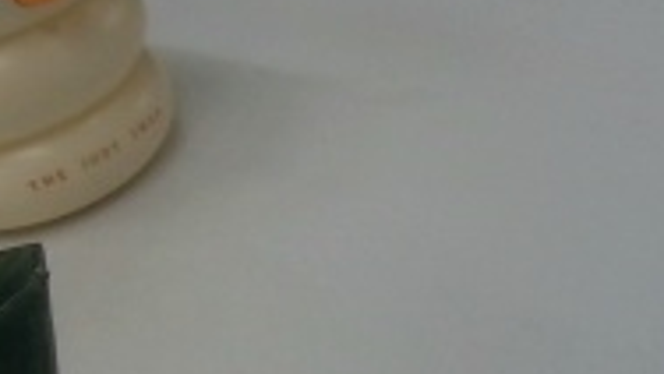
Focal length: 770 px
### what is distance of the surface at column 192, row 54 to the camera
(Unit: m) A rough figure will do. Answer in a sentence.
In camera coordinates, the surface at column 192, row 54 has a depth of 0.35m.

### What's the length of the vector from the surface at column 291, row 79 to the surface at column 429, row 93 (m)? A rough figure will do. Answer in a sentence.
A string stretched from the surface at column 291, row 79 to the surface at column 429, row 93 would measure 0.06m.

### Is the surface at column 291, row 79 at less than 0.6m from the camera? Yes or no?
yes

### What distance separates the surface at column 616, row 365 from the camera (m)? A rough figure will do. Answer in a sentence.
The surface at column 616, row 365 lies at roughly 0.18m from the camera.

